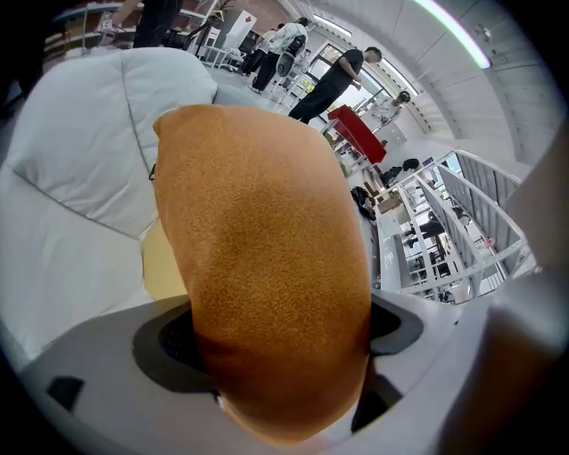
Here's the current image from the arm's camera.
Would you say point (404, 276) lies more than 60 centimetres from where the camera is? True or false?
True.

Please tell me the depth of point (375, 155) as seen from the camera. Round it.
139 centimetres.

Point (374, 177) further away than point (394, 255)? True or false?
True.

